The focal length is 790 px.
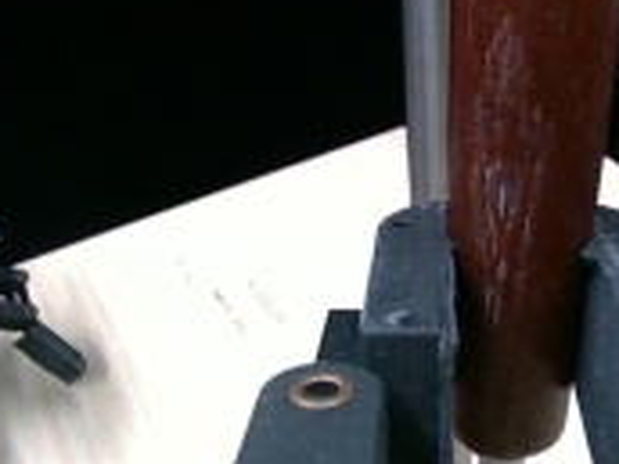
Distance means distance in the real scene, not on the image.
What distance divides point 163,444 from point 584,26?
16.69 inches

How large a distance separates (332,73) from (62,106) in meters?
0.449

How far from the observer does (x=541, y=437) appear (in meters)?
0.098

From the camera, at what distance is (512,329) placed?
0.291ft

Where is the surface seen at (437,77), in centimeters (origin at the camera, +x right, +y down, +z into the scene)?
(3.2, -3.9, 19.2)

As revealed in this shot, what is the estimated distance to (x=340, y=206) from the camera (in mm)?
617

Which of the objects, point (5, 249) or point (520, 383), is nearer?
point (520, 383)

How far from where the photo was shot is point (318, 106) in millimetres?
1433

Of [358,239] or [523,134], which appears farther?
[358,239]

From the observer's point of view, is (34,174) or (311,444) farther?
(34,174)

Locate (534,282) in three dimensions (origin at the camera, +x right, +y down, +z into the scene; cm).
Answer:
(2.5, 0.6, 8.5)

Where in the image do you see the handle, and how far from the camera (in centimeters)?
[538,48], 7.3 centimeters

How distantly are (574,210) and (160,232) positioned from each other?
1.812 feet

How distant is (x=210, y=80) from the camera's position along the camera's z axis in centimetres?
132.6

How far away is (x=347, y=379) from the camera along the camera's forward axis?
0.072m

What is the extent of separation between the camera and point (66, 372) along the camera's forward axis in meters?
0.487

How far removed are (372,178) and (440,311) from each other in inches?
22.55

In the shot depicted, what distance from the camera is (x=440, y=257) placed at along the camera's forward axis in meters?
0.087
